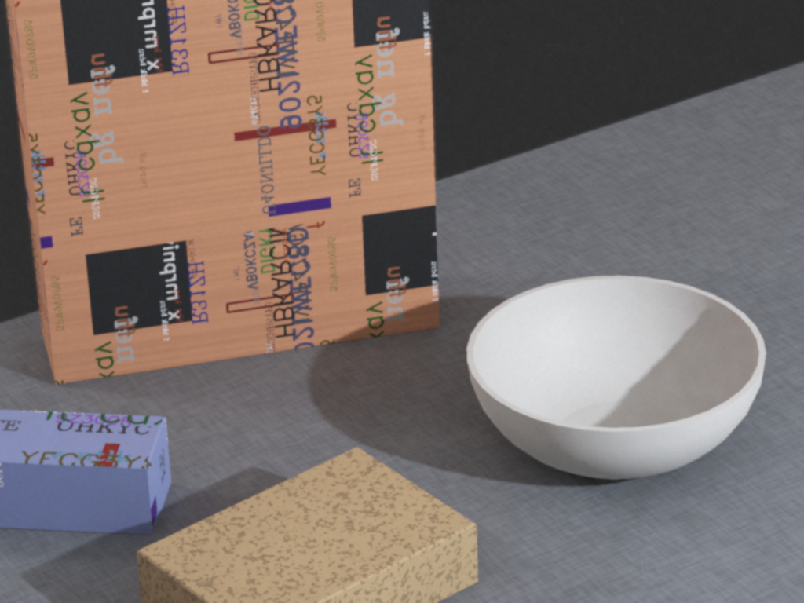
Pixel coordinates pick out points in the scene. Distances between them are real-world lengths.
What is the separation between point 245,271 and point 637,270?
215 mm

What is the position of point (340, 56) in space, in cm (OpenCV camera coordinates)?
(-2.9, -11.6, 144.0)

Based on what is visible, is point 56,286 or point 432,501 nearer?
point 432,501

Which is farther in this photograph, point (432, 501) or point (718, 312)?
point (718, 312)

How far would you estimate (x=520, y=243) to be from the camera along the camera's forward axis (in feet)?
5.25

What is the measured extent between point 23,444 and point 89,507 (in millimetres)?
41

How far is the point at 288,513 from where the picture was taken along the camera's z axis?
1.33 m

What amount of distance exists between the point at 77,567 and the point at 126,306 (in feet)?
0.55

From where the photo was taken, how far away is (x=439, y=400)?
4.821 feet

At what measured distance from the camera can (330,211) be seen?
4.856 feet

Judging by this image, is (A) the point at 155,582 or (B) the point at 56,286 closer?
(A) the point at 155,582

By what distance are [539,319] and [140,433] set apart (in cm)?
20.8

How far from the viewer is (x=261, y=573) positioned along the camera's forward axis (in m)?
1.30

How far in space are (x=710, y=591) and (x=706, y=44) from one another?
2.04 m

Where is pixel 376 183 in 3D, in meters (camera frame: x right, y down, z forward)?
(-0.012, -0.057, 1.478)

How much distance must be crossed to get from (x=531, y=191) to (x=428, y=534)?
372 millimetres

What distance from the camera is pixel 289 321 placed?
1.50 metres

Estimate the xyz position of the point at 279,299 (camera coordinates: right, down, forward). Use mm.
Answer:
(-60, -1, 1498)

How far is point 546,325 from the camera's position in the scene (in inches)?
57.69

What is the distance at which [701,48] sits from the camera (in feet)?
10.85

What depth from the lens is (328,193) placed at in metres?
1.48
